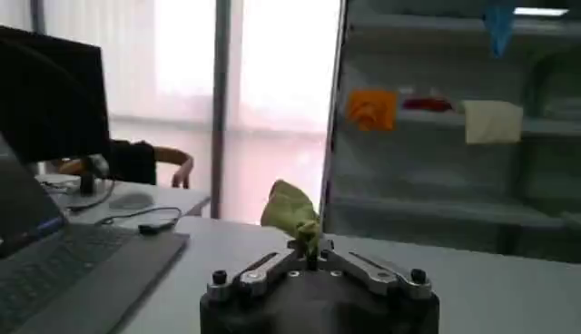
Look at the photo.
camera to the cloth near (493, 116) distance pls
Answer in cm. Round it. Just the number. 110
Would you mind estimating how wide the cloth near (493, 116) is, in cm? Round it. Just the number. 20
